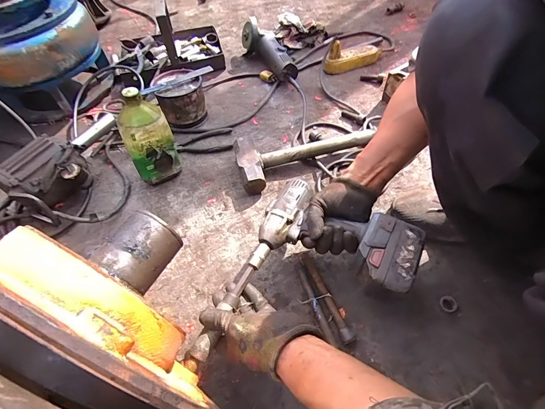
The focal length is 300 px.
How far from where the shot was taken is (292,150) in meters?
0.670

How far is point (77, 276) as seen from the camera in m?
0.247

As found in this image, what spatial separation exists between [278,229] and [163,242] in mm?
186

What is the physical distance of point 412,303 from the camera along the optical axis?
1.659ft

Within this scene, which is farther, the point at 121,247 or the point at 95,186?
the point at 95,186

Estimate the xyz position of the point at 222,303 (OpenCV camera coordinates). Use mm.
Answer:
(-71, 141, 424)

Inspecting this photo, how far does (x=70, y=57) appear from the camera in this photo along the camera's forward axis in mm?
767

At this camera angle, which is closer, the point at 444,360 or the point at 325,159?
the point at 444,360

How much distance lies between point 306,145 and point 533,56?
0.480m

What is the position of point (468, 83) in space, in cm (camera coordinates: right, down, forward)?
(15.3, -9.4, 23.3)

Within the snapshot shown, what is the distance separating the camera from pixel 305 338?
0.335 m

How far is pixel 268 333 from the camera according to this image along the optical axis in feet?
1.129

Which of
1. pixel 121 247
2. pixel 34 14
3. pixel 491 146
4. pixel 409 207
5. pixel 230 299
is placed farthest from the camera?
pixel 34 14

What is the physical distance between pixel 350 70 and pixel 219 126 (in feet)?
1.431

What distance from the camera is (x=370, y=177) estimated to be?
1.615 feet

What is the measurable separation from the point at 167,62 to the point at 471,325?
972mm

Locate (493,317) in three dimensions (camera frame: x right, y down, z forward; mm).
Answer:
(352, 180, 479)

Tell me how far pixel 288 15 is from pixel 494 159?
3.082ft

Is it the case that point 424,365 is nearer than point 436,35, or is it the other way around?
point 436,35

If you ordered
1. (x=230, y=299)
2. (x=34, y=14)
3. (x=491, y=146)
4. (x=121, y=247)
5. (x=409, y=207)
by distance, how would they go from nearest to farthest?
(x=491, y=146) < (x=121, y=247) < (x=230, y=299) < (x=409, y=207) < (x=34, y=14)

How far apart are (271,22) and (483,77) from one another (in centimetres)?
106.5

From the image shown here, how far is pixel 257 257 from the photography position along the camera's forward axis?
473 millimetres

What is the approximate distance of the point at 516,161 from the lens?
22.8 cm
